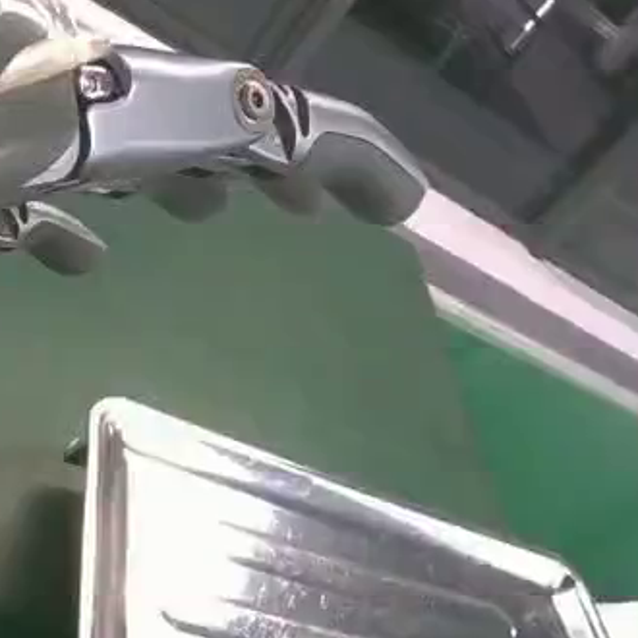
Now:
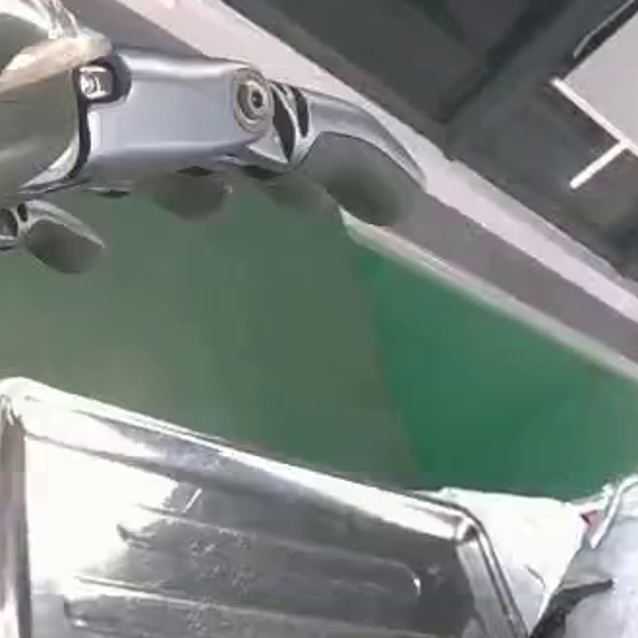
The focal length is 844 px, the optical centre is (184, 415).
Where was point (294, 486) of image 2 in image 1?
[385, 519]
